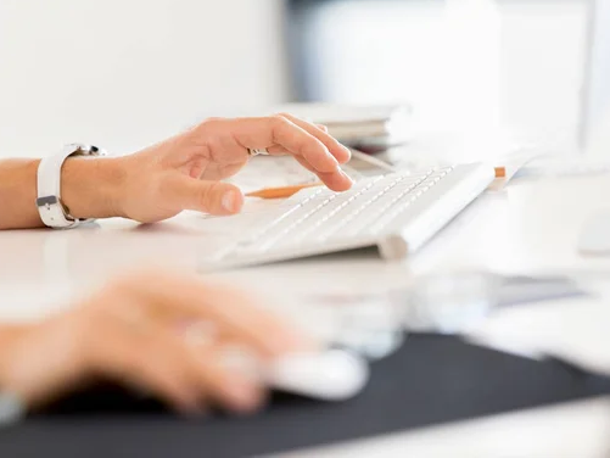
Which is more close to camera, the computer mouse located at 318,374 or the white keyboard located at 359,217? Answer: The computer mouse
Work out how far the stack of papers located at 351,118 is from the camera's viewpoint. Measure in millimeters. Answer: Roughly 1632 mm
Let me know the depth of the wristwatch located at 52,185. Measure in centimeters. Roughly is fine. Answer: Roughly 130 cm
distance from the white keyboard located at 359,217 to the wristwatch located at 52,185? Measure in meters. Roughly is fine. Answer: Roughly 0.28 m
